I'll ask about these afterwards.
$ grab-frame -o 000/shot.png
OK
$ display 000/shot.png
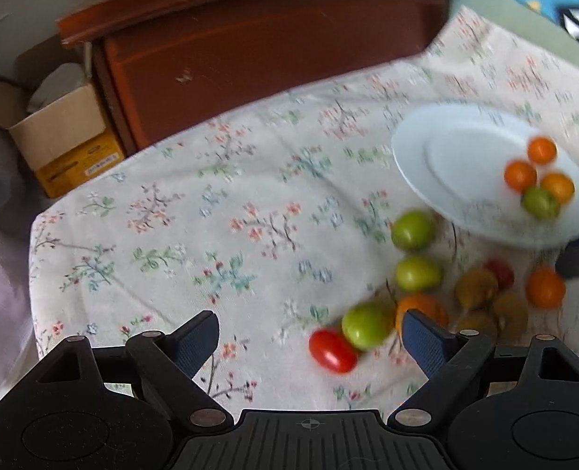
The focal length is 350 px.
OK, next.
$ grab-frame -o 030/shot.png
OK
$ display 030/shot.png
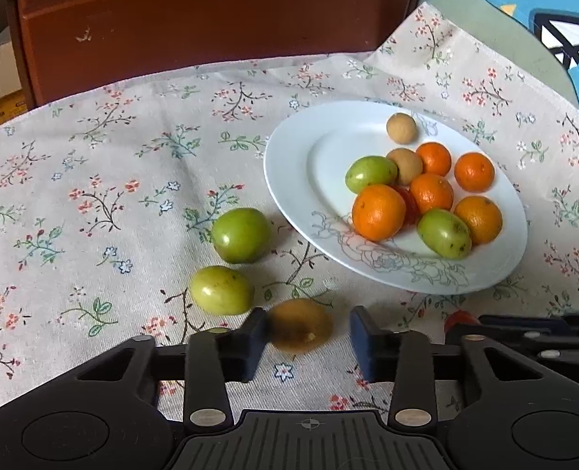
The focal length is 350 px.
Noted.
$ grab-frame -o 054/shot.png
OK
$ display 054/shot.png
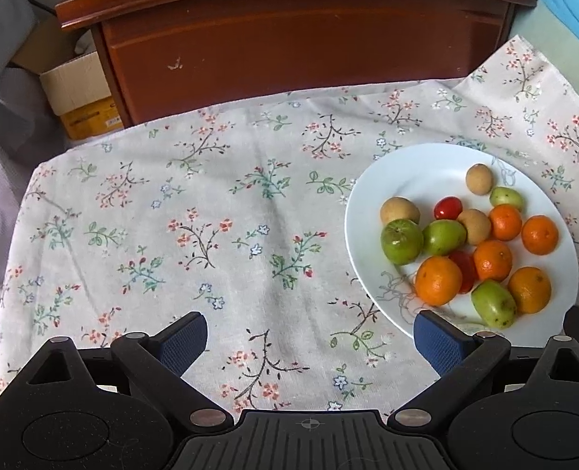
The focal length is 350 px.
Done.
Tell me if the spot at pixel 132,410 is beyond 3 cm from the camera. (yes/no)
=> Yes
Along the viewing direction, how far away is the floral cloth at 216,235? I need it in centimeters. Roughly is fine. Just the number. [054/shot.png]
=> 27
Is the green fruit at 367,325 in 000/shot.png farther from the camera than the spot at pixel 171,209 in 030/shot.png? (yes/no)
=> No
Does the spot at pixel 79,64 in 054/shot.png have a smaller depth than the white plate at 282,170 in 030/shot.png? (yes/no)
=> No
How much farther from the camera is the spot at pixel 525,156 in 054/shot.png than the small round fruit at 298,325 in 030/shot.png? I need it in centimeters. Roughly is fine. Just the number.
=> 16
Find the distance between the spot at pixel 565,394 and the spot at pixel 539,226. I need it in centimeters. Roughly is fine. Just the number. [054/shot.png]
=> 23
